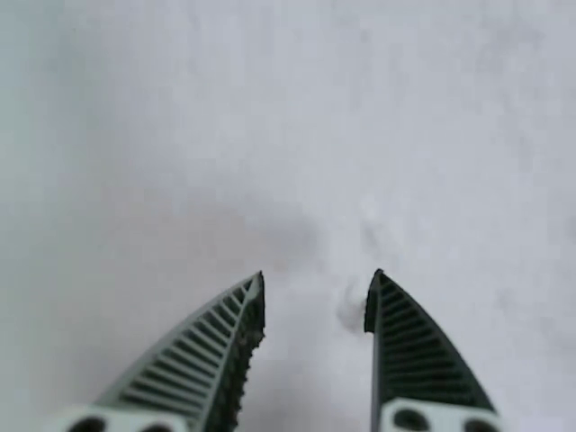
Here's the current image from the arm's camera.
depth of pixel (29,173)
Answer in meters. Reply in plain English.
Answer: The camera is separated from pixel (29,173) by 0.177 meters.
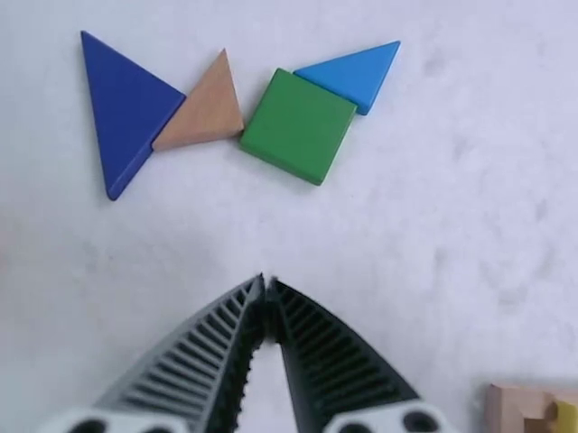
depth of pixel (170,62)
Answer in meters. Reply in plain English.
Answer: The camera is separated from pixel (170,62) by 0.170 meters.
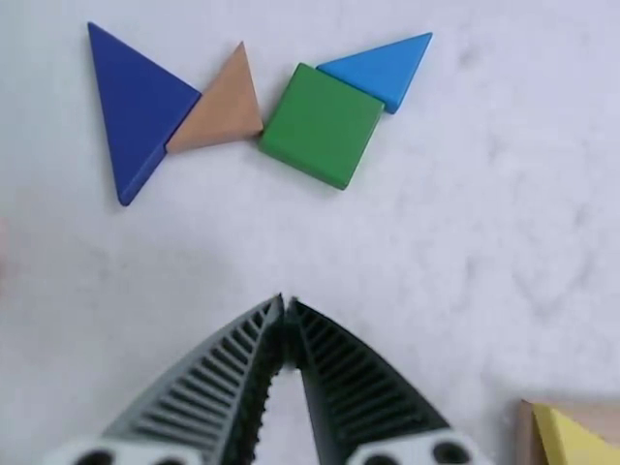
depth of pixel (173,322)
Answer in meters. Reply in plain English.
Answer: The camera is separated from pixel (173,322) by 0.156 meters.
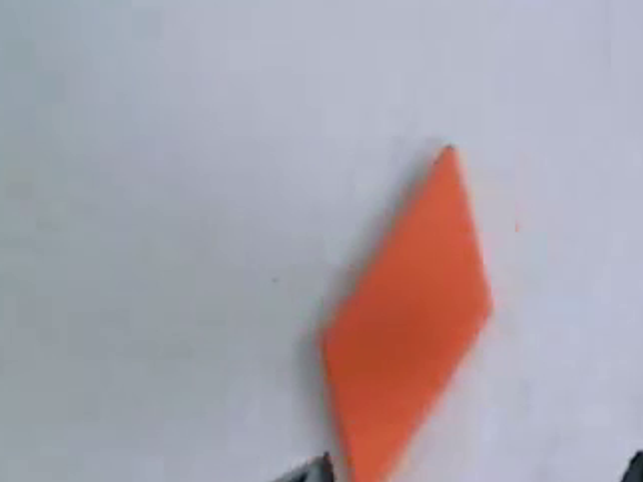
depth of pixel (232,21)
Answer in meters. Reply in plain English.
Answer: The camera is separated from pixel (232,21) by 0.208 meters.
